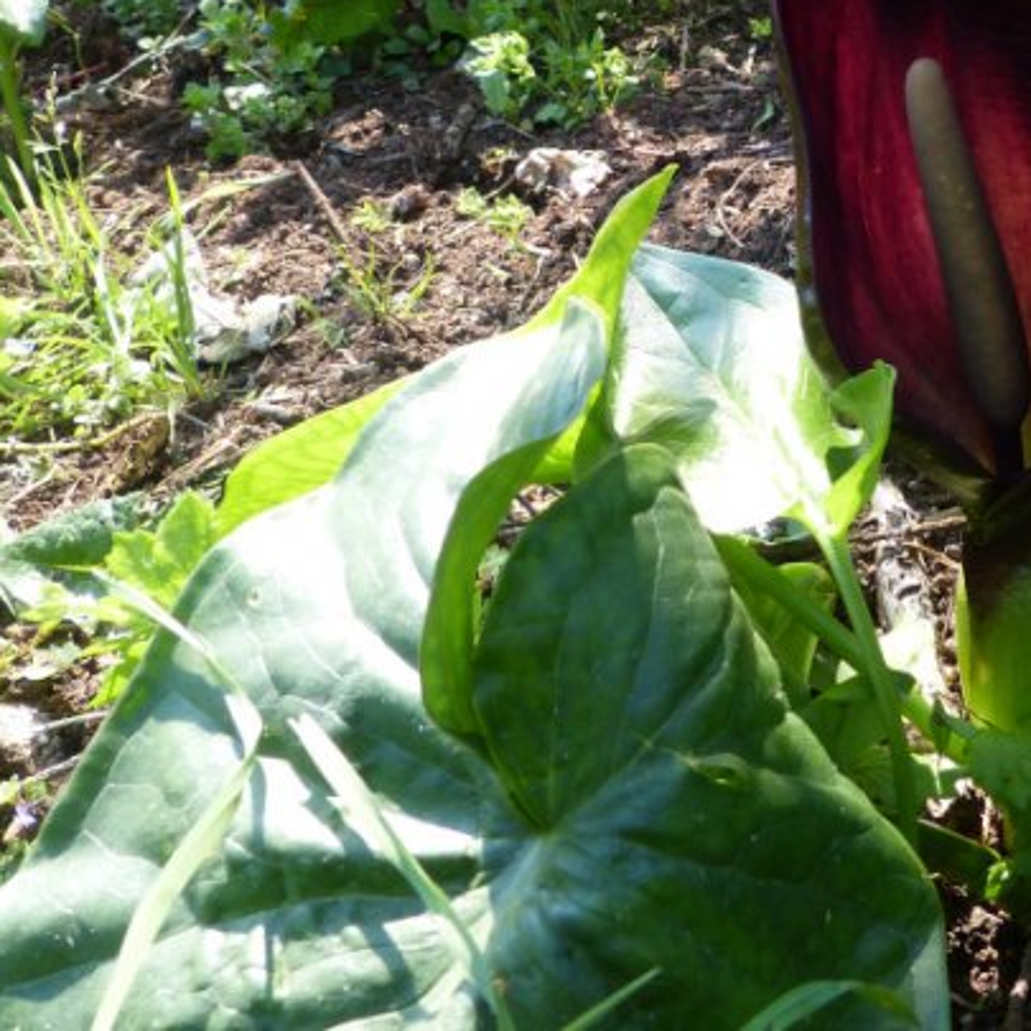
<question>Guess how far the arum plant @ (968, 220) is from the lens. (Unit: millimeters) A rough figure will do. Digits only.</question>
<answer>779</answer>
